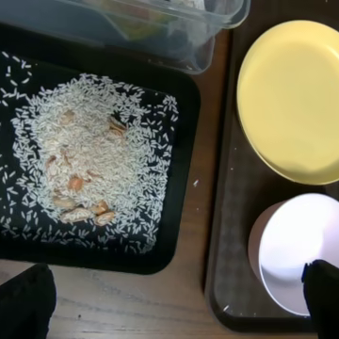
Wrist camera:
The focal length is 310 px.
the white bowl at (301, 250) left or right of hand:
right
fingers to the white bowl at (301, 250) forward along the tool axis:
0.200 m
